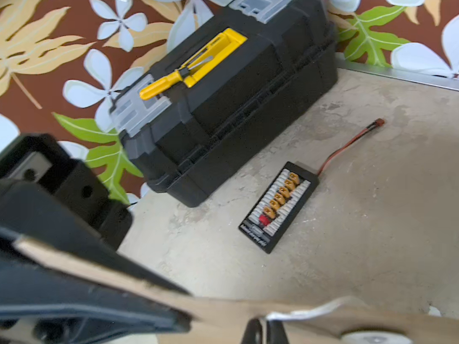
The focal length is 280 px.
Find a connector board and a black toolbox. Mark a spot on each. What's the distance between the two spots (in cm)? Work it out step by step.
Connector board: pixel (278, 204), depth ≈ 46.6 cm
Black toolbox: pixel (230, 95), depth ≈ 45.3 cm
Offset in the image plane ≈ 18.1 cm
Depth offset = 46.6 - 45.3 = 1.3 cm
Straight-line distance = √(offset in the image plane² + depth offset²) = √(18.1² + 1.3²) = 18.1 cm
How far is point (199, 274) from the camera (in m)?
0.478
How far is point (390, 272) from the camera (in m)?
0.369
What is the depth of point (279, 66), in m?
0.474
